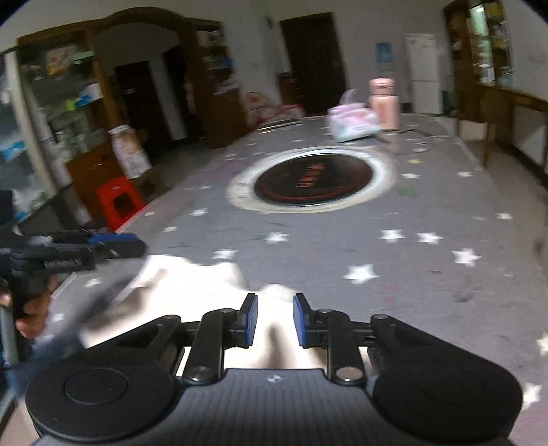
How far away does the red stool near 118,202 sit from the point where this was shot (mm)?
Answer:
1738
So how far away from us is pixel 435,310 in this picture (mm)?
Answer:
180
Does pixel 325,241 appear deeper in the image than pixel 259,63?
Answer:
no
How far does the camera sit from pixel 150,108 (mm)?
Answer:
3956
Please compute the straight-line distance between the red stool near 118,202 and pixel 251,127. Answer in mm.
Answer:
2731
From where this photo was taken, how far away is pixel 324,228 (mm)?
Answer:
312
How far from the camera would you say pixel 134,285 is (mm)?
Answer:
291
